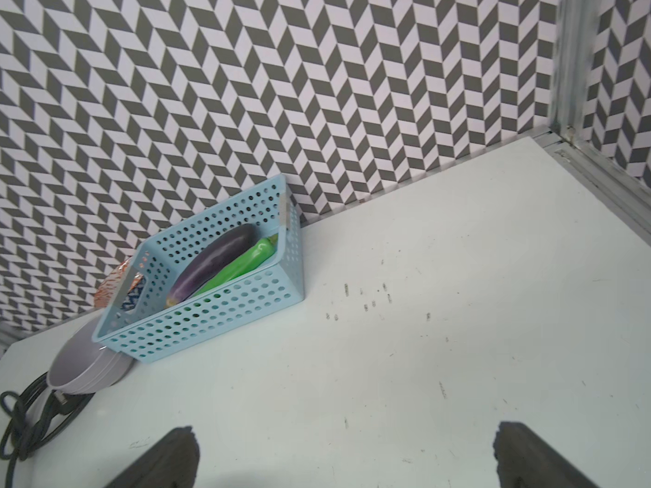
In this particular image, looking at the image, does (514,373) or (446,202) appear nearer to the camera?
(514,373)

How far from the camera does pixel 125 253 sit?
1.971ft

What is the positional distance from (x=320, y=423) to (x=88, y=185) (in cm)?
50.9

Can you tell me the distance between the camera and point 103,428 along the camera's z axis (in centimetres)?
39.8

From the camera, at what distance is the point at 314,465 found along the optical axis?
28.1 cm

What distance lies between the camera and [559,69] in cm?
45.0

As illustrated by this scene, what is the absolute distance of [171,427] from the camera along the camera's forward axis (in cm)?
36.3

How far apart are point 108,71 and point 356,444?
0.512 meters

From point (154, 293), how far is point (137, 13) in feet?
1.209

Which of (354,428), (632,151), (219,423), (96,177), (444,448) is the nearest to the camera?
(444,448)

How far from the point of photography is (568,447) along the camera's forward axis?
9.08 inches

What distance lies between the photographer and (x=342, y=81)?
0.435m

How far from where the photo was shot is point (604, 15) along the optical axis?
387 millimetres

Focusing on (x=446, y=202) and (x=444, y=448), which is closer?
(x=444, y=448)

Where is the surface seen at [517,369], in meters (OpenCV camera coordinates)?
(0.172, 0.106, 0.279)

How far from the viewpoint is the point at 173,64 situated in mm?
409

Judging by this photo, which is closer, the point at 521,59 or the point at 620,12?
the point at 620,12

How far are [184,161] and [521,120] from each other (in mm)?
525

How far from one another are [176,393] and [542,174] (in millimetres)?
548

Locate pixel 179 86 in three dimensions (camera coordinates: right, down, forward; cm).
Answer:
(-19.9, -20.0, 42.6)

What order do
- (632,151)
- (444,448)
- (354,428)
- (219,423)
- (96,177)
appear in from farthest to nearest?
1. (96,177)
2. (632,151)
3. (219,423)
4. (354,428)
5. (444,448)

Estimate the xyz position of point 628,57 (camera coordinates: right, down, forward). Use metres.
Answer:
(0.351, -0.203, 0.373)

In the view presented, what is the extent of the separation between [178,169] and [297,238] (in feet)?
0.732
